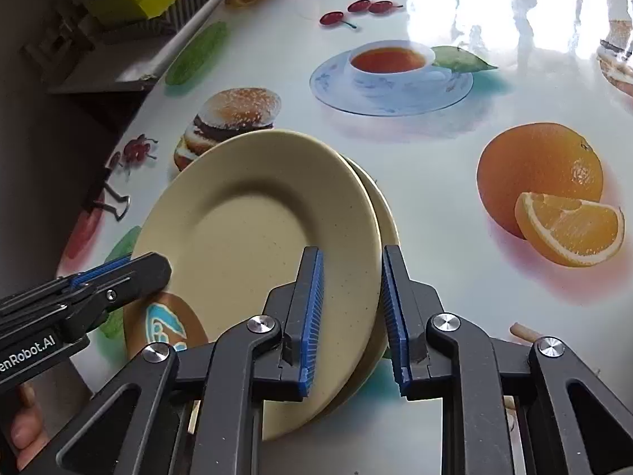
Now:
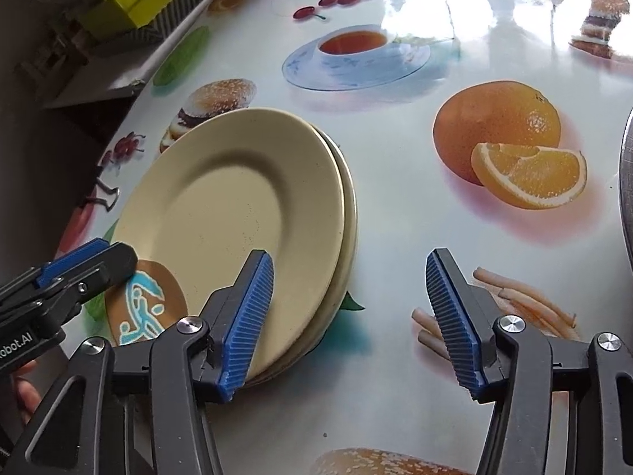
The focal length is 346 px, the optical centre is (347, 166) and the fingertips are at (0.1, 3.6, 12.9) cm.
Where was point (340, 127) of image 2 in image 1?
[377, 159]
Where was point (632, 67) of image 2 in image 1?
out of view
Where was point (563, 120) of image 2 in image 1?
[606, 172]
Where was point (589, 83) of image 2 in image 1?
[631, 132]
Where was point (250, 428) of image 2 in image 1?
[282, 462]
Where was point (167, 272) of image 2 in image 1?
[188, 308]
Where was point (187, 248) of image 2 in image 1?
[209, 283]
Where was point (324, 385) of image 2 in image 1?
[359, 428]
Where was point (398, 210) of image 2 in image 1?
[440, 258]
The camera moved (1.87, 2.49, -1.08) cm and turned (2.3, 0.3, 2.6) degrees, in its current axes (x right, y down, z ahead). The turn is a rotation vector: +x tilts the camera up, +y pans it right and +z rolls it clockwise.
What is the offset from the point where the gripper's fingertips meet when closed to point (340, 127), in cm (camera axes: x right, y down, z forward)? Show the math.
In image 1: (377, 159)
Lens distortion: small
With the camera's turn undone = (377, 159) rotated by (-2.3, -0.3, -2.6) degrees = (375, 172)
Disparity in y = 172 - 127 = 45 px
Pixels from centre = 172 - 166 = 6 px
Depth = (focal length × move down - pixels from centre × move ahead) / disparity = (346 × 2.49 - 6 × (-1.08)) / 45 = (861.54 - (-6.48)) / 45 = 868.02 / 45 = 19.3 cm
Right of the camera = (x - centre x) × depth / focal length = (340 - 347) × 19.3 / 346 = -0.4 cm
Down from the camera = (y - centre y) × depth / focal length = (127 - 166) × 19.3 / 346 = -2.2 cm
Offset = (right, down, depth) - fingertips = (-0.4, -2.2, 19.3) - (0.1, 3.6, 12.9) = (-0.5, -5.8, 6.4) cm
Between the fingers? no
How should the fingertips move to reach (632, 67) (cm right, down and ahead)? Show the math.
In image 1: out of view, so can't triangulate
Depth ≈ 14.1 cm
Right of the camera ≈ 16.3 cm
Down from the camera ≈ -5.7 cm
Offset = (right, down, depth) - fingertips = (16.3, -5.7, 14.1) - (0.1, 3.6, 12.9) = (16.2, -9.3, 1.2) cm
Between the fingers? no
